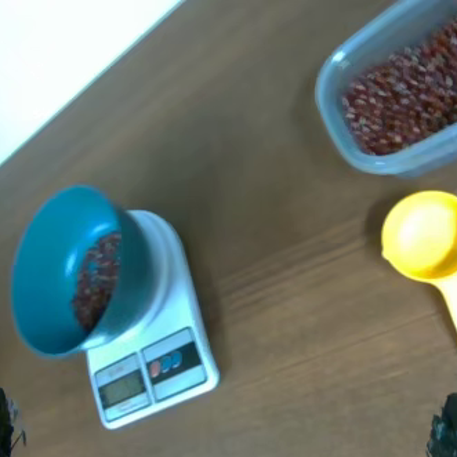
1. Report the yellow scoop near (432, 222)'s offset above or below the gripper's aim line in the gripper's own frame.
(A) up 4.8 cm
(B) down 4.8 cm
B
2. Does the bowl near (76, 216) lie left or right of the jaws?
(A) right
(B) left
B
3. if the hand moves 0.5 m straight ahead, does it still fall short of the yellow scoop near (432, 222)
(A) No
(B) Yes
A
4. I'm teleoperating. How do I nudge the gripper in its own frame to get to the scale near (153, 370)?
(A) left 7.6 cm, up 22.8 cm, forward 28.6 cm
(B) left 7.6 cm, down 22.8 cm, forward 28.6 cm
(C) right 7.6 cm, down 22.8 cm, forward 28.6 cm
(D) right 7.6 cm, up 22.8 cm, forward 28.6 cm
B
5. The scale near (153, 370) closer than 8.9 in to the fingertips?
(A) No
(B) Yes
A
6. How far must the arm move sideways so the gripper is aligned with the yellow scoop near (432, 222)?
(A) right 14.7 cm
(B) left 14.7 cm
A
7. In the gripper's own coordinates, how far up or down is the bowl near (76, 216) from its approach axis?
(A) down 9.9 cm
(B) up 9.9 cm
A
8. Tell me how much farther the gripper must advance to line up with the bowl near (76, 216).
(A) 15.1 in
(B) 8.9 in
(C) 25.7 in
A
